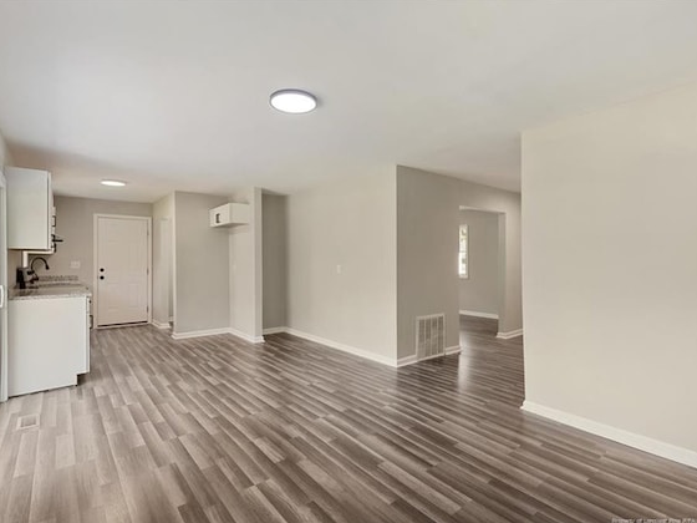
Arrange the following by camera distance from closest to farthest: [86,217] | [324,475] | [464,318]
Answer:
[324,475] < [86,217] < [464,318]

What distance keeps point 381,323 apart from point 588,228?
102 inches

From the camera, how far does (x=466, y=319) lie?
8.13 metres

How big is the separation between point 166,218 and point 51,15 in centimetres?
551

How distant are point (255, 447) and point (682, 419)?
284cm

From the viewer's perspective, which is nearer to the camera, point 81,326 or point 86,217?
point 81,326

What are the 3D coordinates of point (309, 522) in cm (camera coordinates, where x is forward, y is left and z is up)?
(183, 20, -130)

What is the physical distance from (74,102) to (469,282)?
7.99m

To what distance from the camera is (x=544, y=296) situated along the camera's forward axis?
310 cm

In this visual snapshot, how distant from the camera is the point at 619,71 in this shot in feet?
7.31

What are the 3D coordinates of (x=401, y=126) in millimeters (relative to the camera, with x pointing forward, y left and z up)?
(3138, -453, 1156)

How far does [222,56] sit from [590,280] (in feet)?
9.79

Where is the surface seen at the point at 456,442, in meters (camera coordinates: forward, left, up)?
(2.63, -0.77, -1.30)

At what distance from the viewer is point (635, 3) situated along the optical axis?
1.65m

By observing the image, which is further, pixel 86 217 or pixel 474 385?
pixel 86 217

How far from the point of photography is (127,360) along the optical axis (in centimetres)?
479

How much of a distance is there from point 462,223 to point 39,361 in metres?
8.10

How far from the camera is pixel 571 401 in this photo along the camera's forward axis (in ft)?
9.56

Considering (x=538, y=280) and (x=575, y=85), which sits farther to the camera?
(x=538, y=280)

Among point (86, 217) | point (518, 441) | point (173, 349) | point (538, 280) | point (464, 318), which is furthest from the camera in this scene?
point (464, 318)

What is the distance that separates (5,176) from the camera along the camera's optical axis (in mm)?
3522

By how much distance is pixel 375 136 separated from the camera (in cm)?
340

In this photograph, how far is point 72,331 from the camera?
391cm
